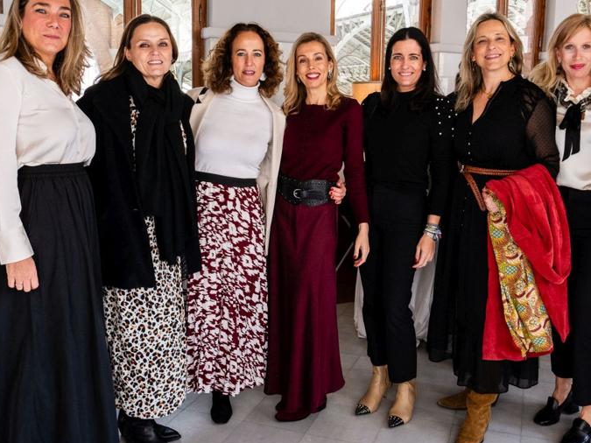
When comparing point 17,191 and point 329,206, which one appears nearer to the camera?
point 17,191

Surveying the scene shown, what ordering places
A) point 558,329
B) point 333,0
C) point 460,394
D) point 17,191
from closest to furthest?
1. point 17,191
2. point 558,329
3. point 460,394
4. point 333,0

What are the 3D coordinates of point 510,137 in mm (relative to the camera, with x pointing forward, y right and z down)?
(2308, 817, -319)

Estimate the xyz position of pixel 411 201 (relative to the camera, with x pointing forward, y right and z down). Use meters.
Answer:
(2.55, 0.48, -0.08)

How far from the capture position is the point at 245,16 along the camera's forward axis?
4790 millimetres

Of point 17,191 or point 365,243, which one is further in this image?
point 365,243

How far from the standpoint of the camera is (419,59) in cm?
249

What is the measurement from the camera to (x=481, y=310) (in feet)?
8.01

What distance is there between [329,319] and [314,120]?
862mm

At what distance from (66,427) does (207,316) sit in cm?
68

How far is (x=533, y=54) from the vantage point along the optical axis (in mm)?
6430

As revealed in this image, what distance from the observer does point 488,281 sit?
2.40 m

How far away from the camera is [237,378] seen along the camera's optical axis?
2671mm

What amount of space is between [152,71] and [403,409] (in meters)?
1.76

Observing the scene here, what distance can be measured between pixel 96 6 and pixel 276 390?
3.26 metres

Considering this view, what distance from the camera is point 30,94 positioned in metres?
1.92

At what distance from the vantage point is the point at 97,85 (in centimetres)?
227

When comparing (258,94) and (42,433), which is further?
(258,94)

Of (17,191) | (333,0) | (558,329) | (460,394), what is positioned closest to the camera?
(17,191)

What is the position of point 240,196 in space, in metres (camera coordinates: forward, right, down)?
(2.58, -0.23, -0.11)

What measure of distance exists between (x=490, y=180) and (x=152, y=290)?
1340mm

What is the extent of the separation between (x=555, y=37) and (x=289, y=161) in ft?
3.88

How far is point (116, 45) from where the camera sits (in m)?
4.75
